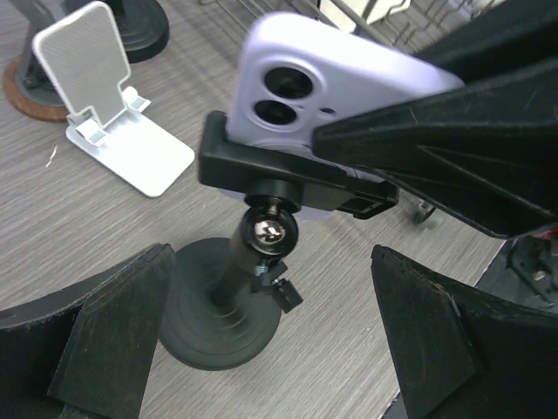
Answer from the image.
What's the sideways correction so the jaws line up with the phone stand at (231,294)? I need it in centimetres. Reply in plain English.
Should be 3.4 centimeters to the left.

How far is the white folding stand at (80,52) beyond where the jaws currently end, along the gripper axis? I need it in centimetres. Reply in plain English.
Roughly 16.6 centimeters ahead of the tips.

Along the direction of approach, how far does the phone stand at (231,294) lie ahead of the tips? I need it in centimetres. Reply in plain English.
Still 4.1 centimeters.

